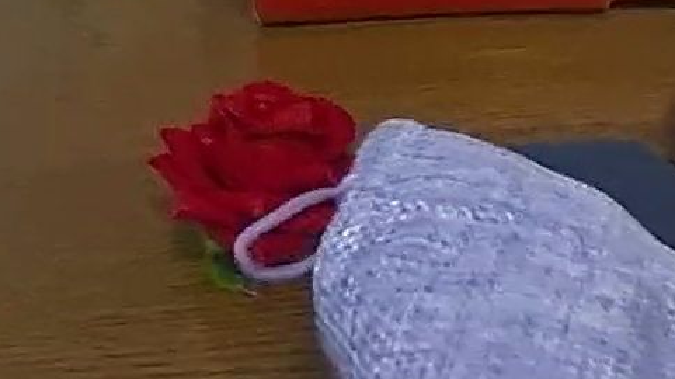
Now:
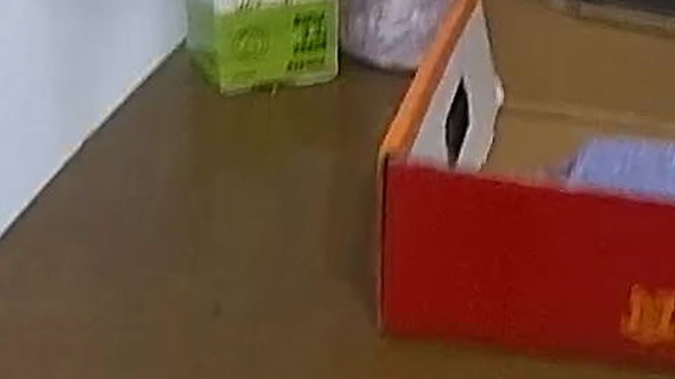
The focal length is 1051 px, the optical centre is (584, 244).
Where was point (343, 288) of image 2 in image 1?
[216, 4]
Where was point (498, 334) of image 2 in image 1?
[372, 3]
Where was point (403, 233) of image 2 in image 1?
out of view
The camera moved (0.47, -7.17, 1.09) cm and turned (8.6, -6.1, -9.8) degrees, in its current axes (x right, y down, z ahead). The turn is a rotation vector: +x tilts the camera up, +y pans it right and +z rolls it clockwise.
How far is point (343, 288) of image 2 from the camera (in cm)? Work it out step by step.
Same point in image 1: (216, 4)
Lens distortion: too large to triangulate
Depth: about 40.3 cm
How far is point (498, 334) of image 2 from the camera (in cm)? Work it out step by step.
Same point in image 1: (372, 3)
Lens distortion: too large to triangulate
Depth: about 37.4 cm
